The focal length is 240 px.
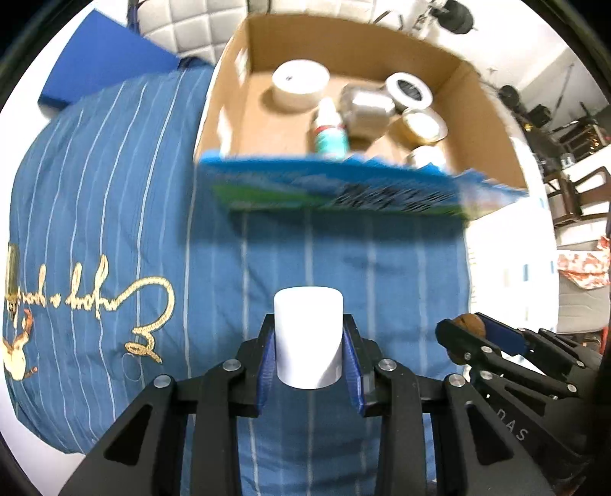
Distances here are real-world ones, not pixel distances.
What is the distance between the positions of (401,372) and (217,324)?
0.195 metres

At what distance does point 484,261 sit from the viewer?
25.9 centimetres

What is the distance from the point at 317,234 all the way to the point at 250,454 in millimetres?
264

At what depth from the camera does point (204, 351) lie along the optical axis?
209mm

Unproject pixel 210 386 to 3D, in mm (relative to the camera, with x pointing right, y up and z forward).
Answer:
(-28, -38, 57)

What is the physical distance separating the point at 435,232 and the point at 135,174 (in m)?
0.386

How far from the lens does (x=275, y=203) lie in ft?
0.713

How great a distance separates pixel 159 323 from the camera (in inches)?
8.19

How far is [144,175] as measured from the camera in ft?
0.750

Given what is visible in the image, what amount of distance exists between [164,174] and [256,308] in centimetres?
19.4

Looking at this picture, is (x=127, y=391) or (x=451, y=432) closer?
(x=451, y=432)

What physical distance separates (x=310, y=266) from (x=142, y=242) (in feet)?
0.632

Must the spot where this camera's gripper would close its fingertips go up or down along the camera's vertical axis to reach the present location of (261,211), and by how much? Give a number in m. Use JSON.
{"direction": "up", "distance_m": 0.082}

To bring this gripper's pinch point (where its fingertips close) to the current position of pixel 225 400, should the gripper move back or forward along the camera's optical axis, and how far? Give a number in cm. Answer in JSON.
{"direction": "back", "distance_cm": 7.8}

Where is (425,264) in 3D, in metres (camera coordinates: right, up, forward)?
(0.137, -0.007, 0.248)

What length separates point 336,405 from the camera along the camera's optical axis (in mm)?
213

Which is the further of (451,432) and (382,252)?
(382,252)

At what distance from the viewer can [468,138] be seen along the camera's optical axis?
22.2cm

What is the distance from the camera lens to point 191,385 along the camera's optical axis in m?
0.062

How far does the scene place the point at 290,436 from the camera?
20.2 cm

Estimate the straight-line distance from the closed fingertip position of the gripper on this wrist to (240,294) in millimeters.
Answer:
114

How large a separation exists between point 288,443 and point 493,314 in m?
0.316

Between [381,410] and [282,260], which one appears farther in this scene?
[282,260]

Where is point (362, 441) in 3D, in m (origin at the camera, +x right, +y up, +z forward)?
(0.064, -0.214, 0.206)

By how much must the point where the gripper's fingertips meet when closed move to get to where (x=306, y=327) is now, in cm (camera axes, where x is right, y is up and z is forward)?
(0.0, 0.9, -4.6)

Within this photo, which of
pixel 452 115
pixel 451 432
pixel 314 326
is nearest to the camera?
pixel 451 432

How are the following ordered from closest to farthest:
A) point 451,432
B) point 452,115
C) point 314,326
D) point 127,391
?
point 451,432 < point 314,326 < point 127,391 < point 452,115
